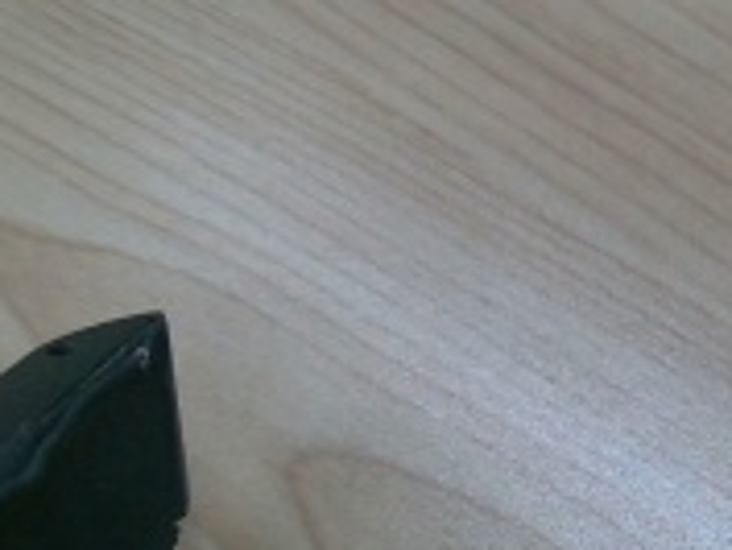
What depth would a depth sensor at the camera report for the spot at pixel column 68, row 43?
A. 15 cm
B. 11 cm
Answer:
A.
What depth would a depth sensor at the camera report for the spot at pixel column 171, row 109?
A. 21 cm
B. 14 cm
Answer:
B.
What depth would a depth sensor at the camera report for the spot at pixel column 14, row 440?
A. 7 cm
B. 4 cm
C. 13 cm
D. 2 cm
Answer:
A.
What depth would a depth sensor at the camera report for the spot at pixel column 506, row 370?
A. 48 cm
B. 11 cm
C. 23 cm
Answer:
B.
What depth would a depth sensor at the camera report for the spot at pixel column 349, row 283?
A. 24 cm
B. 49 cm
C. 12 cm
D. 98 cm
Answer:
C.
What depth would a depth sensor at the camera report for the spot at pixel column 676, row 394?
A. 5 cm
B. 7 cm
C. 11 cm
D. 16 cm
Answer:
C.
